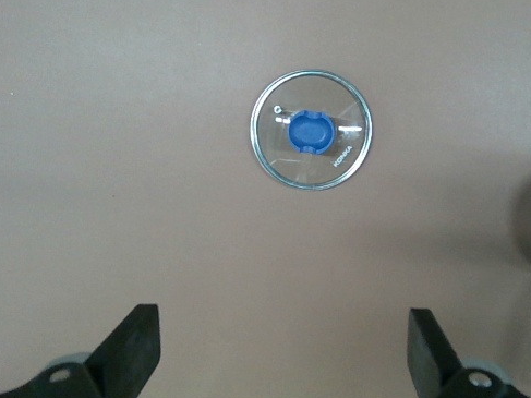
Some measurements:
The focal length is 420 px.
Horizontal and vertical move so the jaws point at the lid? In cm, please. 1.0 cm to the right and 8.4 cm up in the gripper frame.
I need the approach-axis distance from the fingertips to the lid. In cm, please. I'd say 39.9 cm.
